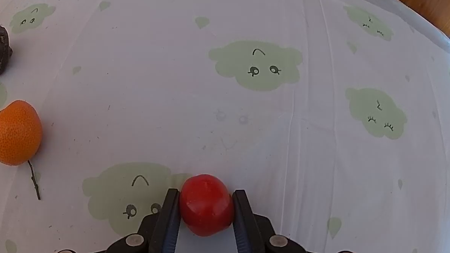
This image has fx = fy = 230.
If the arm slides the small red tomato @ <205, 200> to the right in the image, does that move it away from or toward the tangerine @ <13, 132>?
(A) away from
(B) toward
(A)
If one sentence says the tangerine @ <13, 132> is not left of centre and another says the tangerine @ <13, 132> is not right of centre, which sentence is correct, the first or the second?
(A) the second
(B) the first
(A)
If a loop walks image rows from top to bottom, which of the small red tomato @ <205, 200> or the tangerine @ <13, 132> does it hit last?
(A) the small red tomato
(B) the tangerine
(A)
